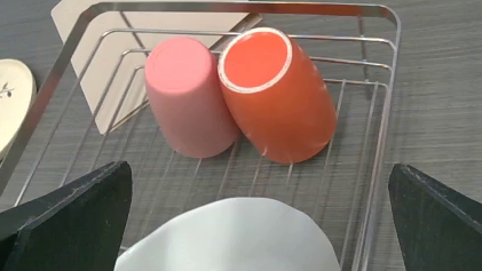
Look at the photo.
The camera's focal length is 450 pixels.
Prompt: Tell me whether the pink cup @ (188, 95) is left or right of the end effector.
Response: left

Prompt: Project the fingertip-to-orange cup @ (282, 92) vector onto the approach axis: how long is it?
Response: about 14.1 centimeters

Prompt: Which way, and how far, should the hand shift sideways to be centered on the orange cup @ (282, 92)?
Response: right: 1.4 centimeters

